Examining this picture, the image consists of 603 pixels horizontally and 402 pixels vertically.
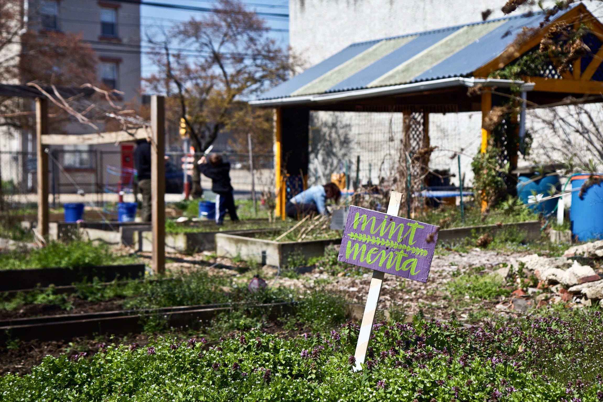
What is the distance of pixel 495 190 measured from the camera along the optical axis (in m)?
10.8

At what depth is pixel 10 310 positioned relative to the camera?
5.93 metres

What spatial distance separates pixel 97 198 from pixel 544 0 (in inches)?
480

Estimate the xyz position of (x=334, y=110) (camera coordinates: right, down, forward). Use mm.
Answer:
(943, -2600, 16422)

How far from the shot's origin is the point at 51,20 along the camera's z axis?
31.7m

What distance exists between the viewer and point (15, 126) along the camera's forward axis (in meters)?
18.2

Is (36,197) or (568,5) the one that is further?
(36,197)

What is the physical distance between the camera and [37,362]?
14.9 ft

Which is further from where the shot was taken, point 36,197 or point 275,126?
point 36,197

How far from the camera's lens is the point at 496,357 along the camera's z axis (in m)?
3.64

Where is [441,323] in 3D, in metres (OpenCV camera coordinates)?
(1.03, 0.90, 4.22)

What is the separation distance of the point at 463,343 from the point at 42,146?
8229mm

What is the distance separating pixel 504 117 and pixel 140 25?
1134 inches

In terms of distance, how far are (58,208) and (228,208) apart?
25.7 ft

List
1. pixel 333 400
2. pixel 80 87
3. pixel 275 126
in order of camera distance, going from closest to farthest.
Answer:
pixel 333 400 → pixel 80 87 → pixel 275 126

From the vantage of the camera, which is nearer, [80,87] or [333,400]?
[333,400]

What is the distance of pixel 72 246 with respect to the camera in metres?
7.85

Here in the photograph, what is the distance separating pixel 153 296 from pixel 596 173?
209 inches

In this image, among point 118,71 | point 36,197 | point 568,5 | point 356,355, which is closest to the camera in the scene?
point 356,355

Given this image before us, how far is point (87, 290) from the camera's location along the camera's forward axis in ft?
21.4

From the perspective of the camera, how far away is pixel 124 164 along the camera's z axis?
2403cm

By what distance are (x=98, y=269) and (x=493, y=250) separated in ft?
18.2

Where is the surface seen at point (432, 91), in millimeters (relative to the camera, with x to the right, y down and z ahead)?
(2737, -2276, 11930)
